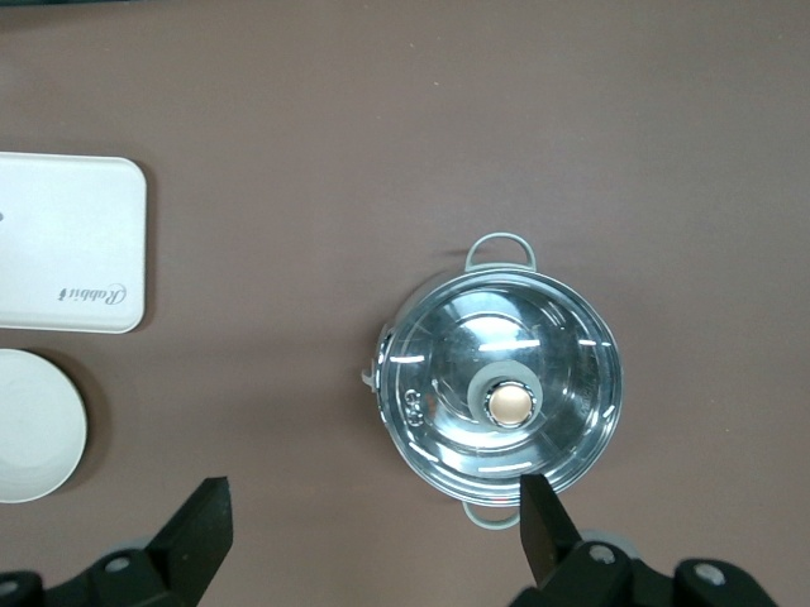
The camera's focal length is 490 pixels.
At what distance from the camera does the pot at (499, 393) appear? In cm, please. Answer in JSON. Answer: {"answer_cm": 44.7}
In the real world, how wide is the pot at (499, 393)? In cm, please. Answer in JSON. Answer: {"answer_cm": 25.5}
